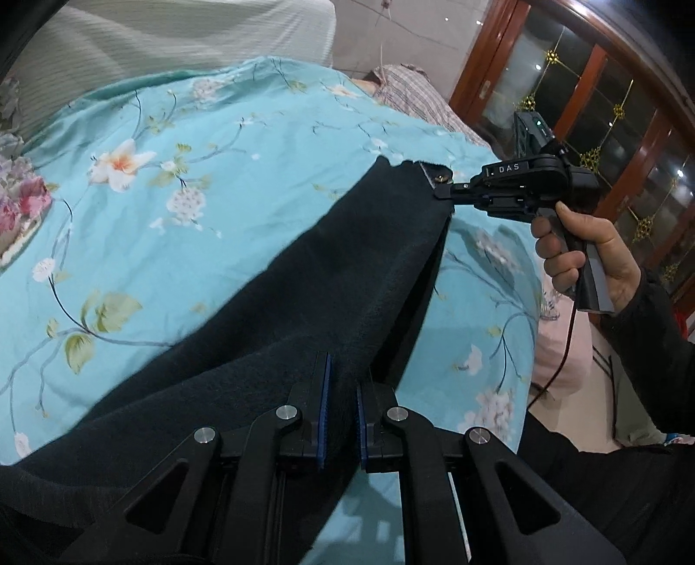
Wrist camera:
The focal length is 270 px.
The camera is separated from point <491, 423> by 17.4 cm.
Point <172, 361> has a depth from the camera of 13.6 cm.
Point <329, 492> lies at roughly 12.2 cm from the camera.
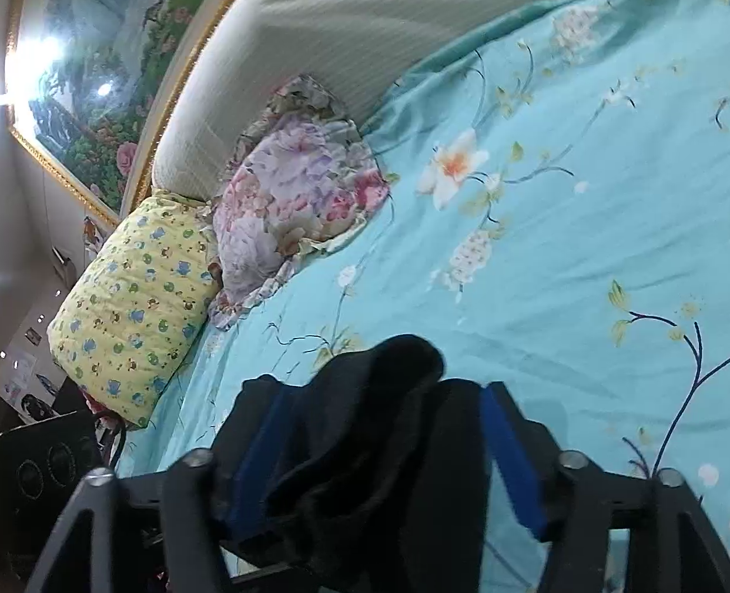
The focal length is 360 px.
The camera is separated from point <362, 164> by 51.7 cm.
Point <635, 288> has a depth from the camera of 14.6 cm.
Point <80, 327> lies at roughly 64.3 cm from the camera.
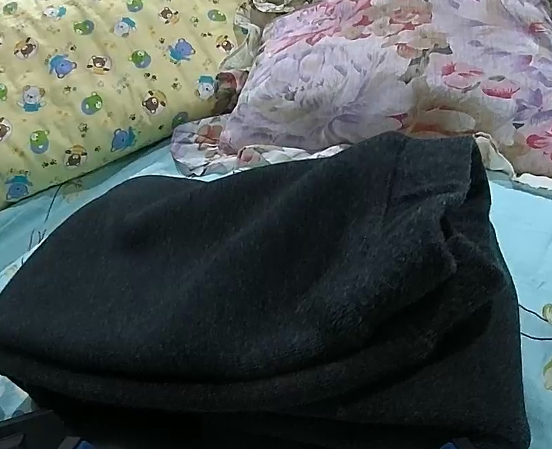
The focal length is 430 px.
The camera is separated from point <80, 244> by 20.8 cm.
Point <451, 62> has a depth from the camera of 35.5 cm.
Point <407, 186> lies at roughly 15.6 cm from the camera.
